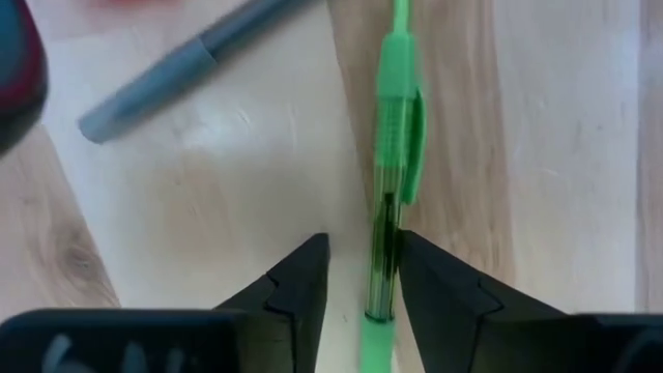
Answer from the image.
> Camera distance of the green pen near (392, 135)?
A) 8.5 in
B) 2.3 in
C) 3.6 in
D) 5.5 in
C)
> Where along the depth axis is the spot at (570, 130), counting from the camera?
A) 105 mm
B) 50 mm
A)
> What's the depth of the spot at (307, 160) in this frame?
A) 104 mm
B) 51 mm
A)
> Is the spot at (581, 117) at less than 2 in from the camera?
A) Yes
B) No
B)
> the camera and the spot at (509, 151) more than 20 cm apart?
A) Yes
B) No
B)
